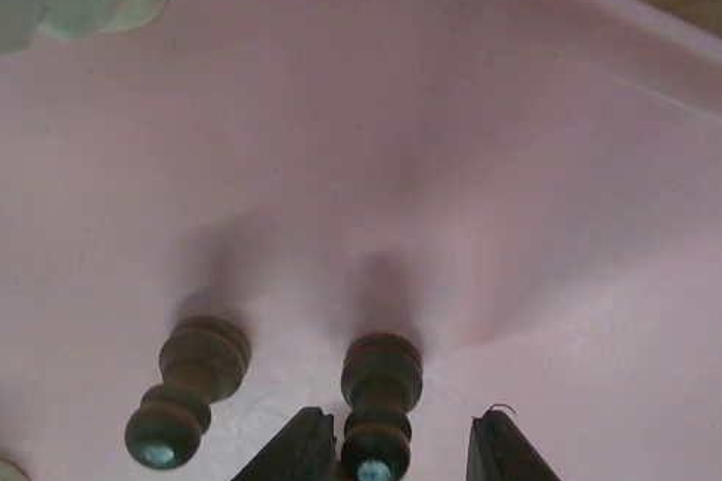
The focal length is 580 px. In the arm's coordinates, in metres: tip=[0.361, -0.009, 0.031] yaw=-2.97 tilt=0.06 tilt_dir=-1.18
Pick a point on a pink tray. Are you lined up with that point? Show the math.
Pink tray: at (381, 120)
Going straight down, the gripper lands at: (407, 442)
Error right in the image ≈ -0.006 m
Error up in the image ≈ 0.050 m
Image right, in the arm's axes = (cos(yaw), sin(yaw)) = (cos(-2.97), sin(-2.97)) = (-0.985, -0.171)
Image up, in the arm's axes = (-sin(yaw), cos(yaw)) = (0.171, -0.985)
Move = error right · image right + error up · image up = -0.006 · (-0.985, -0.171) + 0.050 · (0.171, -0.985) = (0.014, -0.048) m
New position = tip + move = (0.361, -0.009) + (0.014, -0.048) = (0.375, -0.057) m
Length of the move = √(0.014² + (-0.048)²) = 0.050 m
Lined up (within 0.02 m)? 0.050 ≥ 0.02, so no
